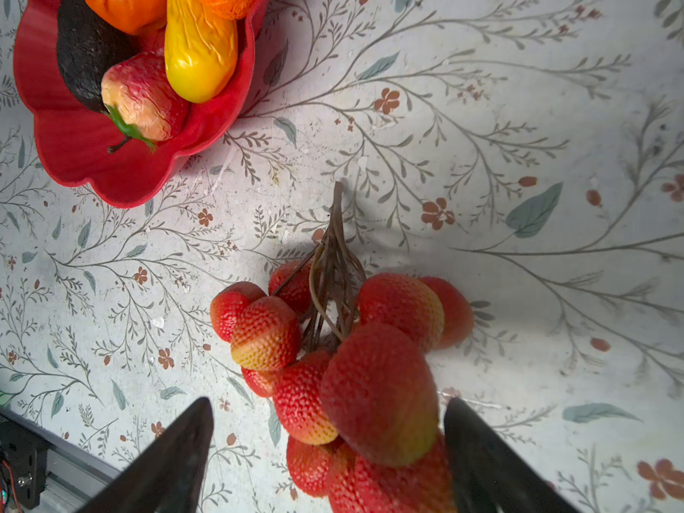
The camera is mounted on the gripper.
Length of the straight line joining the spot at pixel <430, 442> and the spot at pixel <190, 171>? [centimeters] approx. 24.5 centimeters
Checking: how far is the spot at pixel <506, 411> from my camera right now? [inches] approx. 6.7 inches
